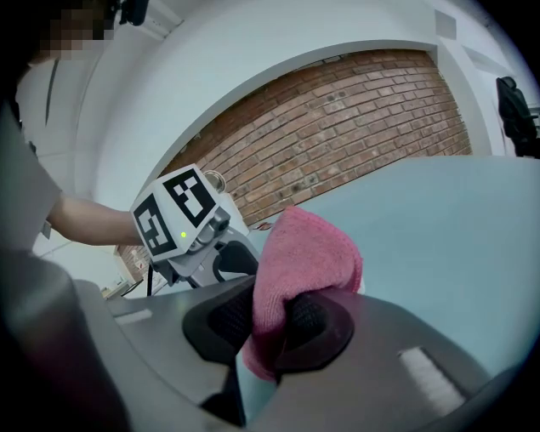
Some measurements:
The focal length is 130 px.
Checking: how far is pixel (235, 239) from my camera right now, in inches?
7.3

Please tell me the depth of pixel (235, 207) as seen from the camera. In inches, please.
22.5

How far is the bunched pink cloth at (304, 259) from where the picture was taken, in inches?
3.4

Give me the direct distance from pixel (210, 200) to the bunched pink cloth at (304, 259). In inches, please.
4.7

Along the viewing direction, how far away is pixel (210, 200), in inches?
5.6

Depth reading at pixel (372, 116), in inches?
17.5

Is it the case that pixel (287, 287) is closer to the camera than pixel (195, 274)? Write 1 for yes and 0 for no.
1

